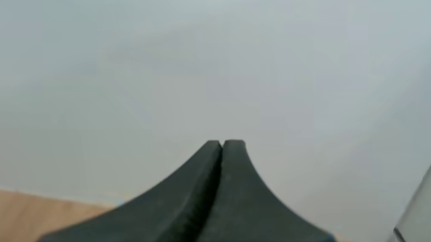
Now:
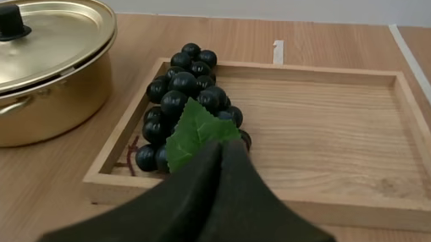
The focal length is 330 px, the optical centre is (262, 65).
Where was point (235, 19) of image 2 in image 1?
[100, 204]
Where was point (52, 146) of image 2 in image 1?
out of view
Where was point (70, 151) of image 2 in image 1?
out of view
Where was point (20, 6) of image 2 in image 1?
out of view
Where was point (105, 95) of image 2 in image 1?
out of view
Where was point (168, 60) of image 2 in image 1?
out of view
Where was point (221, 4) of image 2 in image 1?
[88, 187]
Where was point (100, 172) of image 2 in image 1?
out of view
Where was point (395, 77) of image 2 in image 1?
out of view
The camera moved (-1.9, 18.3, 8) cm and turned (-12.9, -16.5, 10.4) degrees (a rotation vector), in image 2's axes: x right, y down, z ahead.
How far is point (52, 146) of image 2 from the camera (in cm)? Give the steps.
Match in image 1: out of view, so can't triangulate
Depth ≈ 28.4 cm
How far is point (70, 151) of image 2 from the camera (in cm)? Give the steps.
Match in image 1: out of view, so can't triangulate
Depth ≈ 28.0 cm
